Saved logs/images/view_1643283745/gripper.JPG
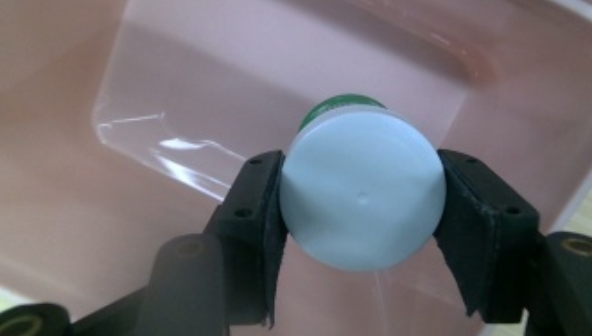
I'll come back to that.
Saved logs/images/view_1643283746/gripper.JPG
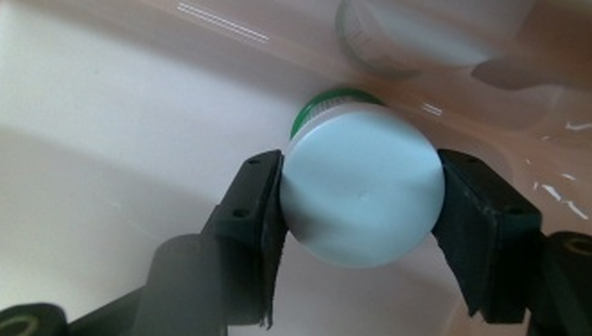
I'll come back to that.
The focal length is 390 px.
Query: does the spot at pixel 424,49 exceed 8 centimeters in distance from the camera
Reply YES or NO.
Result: YES
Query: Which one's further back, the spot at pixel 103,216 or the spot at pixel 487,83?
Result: the spot at pixel 103,216
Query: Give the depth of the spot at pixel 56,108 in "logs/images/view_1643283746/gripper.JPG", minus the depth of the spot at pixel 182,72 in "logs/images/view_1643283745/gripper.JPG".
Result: -8.6 centimeters
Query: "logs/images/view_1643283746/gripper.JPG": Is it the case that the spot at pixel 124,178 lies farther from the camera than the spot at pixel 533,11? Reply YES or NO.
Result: YES
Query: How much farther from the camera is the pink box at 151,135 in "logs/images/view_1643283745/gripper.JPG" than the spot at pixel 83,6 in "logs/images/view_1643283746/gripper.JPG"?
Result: 10.9 centimeters
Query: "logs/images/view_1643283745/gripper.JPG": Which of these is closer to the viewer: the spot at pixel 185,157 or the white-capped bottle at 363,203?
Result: the white-capped bottle at 363,203
